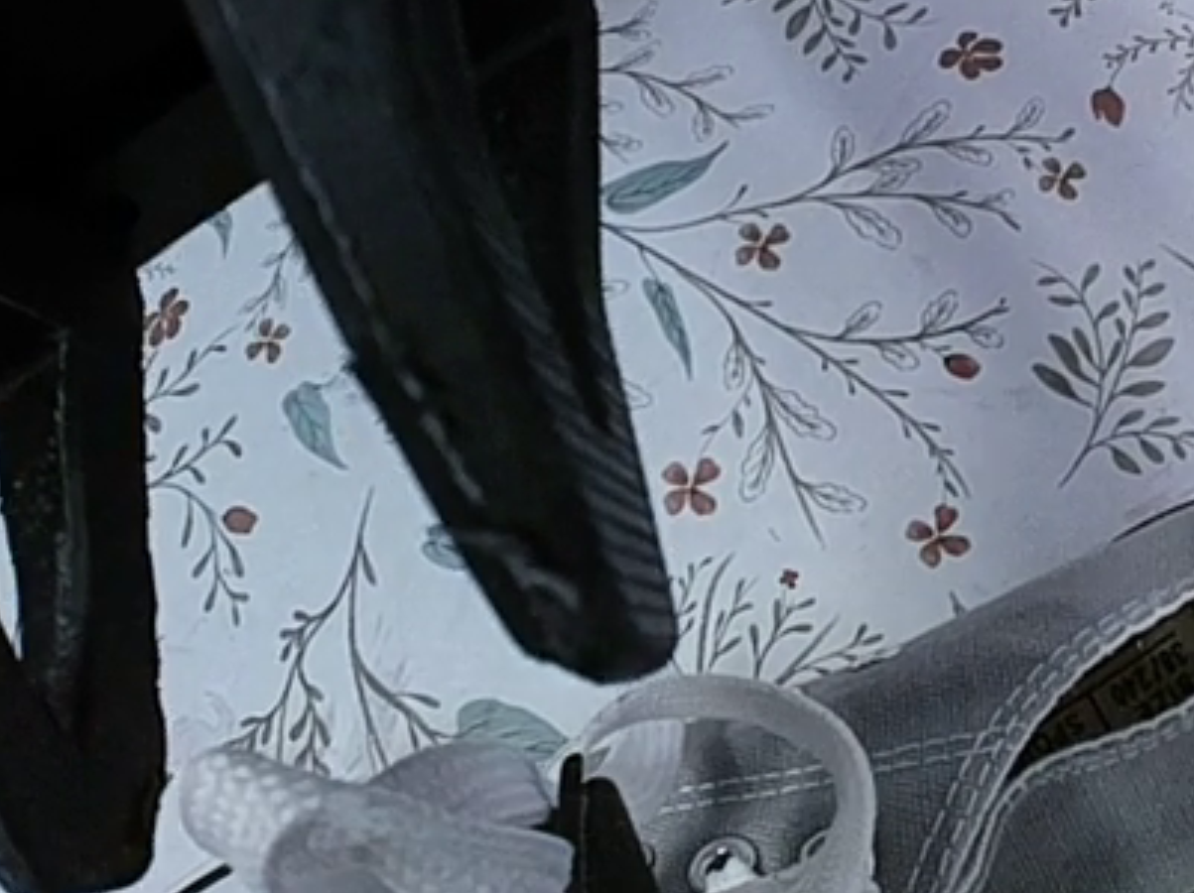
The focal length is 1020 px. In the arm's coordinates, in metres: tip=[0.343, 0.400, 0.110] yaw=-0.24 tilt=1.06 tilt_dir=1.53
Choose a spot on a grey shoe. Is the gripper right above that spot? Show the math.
Grey shoe: at (1088, 751)
Going straight down, the gripper lands at: (553, 818)
Offset right in the image ≈ 0.062 m
Offset up in the image ≈ 0.004 m
Image right, in the arm's axes = (cos(yaw), sin(yaw)) = (cos(-0.24), sin(-0.24)) = (0.971, -0.238)
Image up, in the arm's axes = (-sin(yaw), cos(yaw)) = (0.238, 0.971)
Move = offset right * image right + offset up * image up = 0.062 * (0.971, -0.238) + 0.004 * (0.238, 0.971) = (0.061, -0.011) m
Target = tip + move = (0.343, 0.400) + (0.061, -0.011) = (0.404, 0.389) m
Length of the move = sqrt(0.061^2 + (-0.011)^2) = 0.062 m
Lined up (within 0.02 m)? 0.062 >= 0.02, so no
